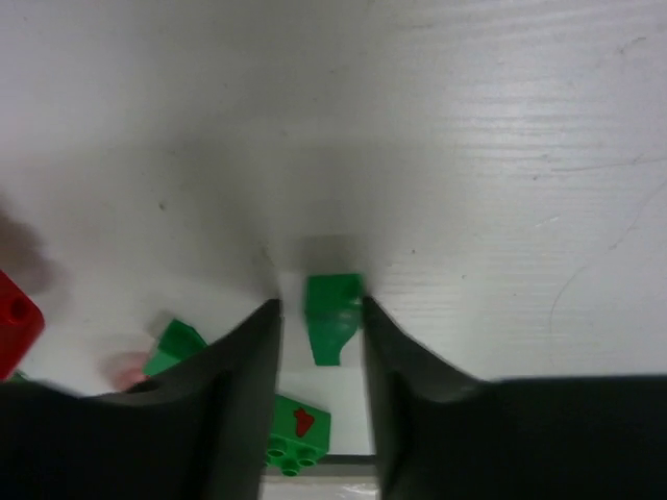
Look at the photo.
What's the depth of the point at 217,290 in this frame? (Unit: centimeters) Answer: I'd estimate 15.0 cm.
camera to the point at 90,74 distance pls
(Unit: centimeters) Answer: Close to 10.1 cm.
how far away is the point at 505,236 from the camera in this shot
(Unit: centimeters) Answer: I'd say 12.7 cm.
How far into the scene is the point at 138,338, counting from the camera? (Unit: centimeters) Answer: Estimated at 17.2 cm.
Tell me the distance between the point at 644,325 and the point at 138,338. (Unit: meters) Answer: Looks like 0.198 m.
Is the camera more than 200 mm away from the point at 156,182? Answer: no
